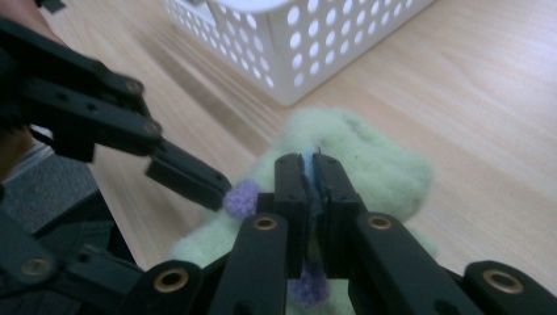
Of the fluffy green sock near [367, 163] and the spot at [105, 285], the camera is farther from the fluffy green sock near [367, 163].
The distance from the camera to the spot at [344, 105] exceeds that to the spot at [213, 244] by 11.1 cm.
From the lens, the spot at [63, 116] is about 11.0 cm away.
The photo places the spot at [481, 36] at a depth of 22.4 cm.
As far as I can tell, the spot at [55, 260] is 8.9 cm from the camera.
The estimated distance from the spot at [481, 36] to the spot at [63, 116] is 28.1 cm.
The estimated depth of the spot at [394, 75] from the camera is 21.5 cm.
